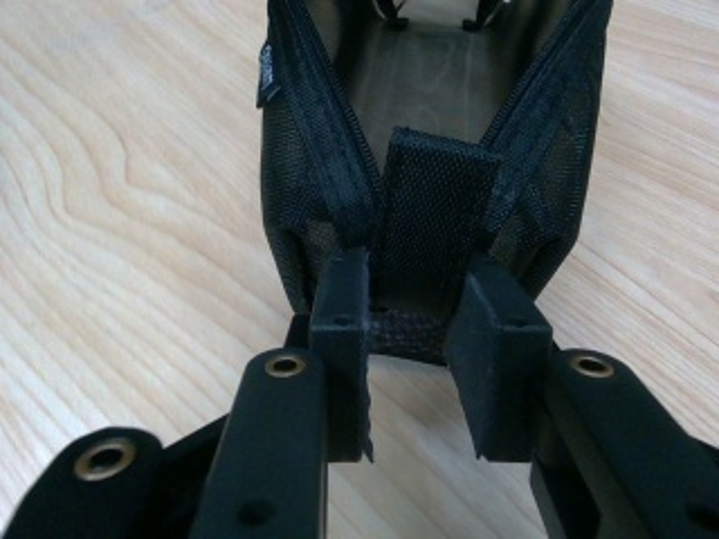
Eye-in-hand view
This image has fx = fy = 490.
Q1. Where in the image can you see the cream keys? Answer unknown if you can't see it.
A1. unknown

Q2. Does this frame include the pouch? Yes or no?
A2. yes

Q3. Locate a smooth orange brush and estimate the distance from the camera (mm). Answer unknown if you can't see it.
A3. unknown

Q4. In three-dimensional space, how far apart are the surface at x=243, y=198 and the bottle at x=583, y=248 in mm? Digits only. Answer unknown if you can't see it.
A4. unknown

